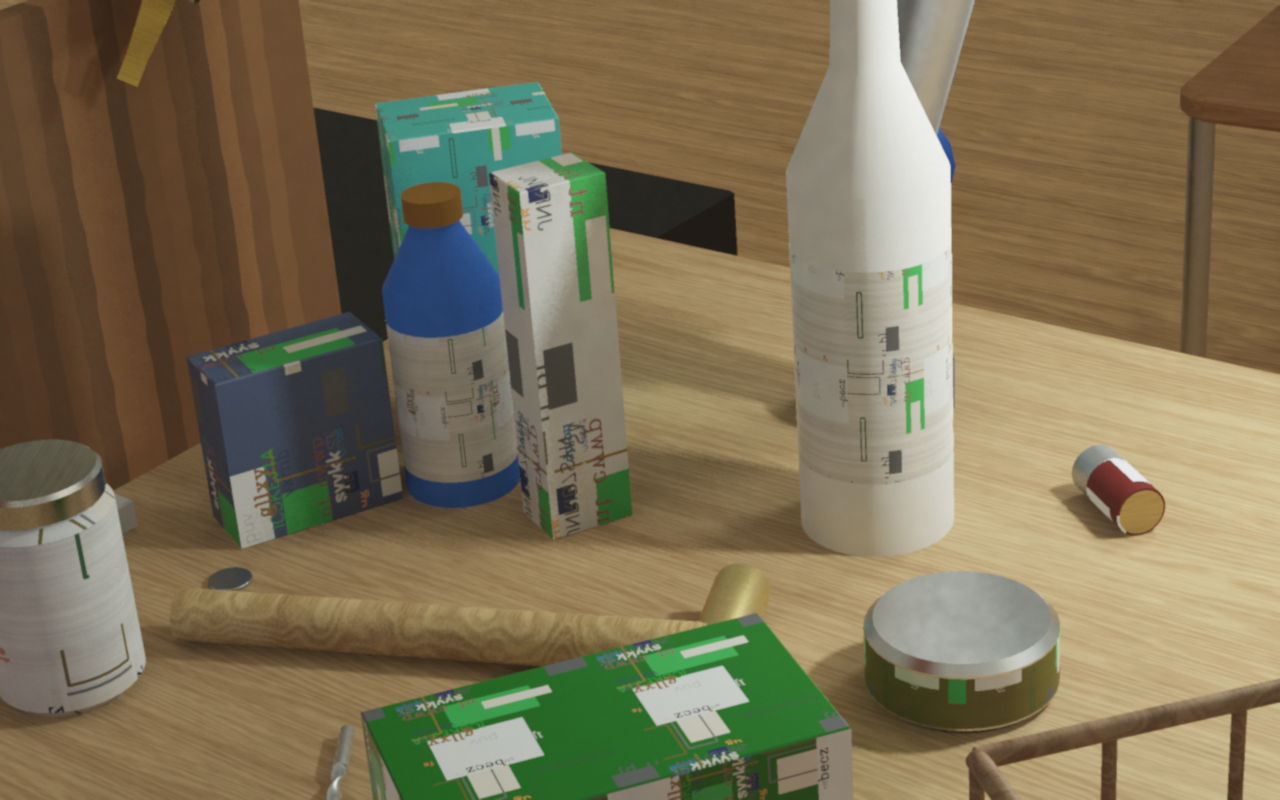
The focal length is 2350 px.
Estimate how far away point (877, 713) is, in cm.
102.0
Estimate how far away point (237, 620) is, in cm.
109.1
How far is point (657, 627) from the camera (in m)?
1.048
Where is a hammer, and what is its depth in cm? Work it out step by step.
Location: (441, 624)
Opposite edges: (173, 635), (765, 608)
Size in pixels = sqrt((765 - 173)^2 + (635 - 608)^2) = 593 px
Real size ≈ 27.9 cm
Depth = focal length * real size / size in pixels = 2350 * 27.9 / 593 = 110.6 cm
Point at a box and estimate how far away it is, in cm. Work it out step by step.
Location: (296, 428)
Opposite edges: (271, 333), (324, 523)
Size in pixels = sqrt((324 - 271)^2 + (523 - 333)^2) = 197 px
Real size ≈ 10.1 cm
Depth = focal length * real size / size in pixels = 2350 * 10.1 / 197 = 120.5 cm
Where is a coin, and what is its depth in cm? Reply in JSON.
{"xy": [230, 579], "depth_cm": 116.0}
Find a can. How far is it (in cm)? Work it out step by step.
Location: (962, 651)
Opposite edges: (864, 652), (1059, 652)
Size in pixels = 1059 - 864 = 195 px
Real size ≈ 8.3 cm
Depth = focal length * real size / size in pixels = 2350 * 8.3 / 195 = 100.0 cm
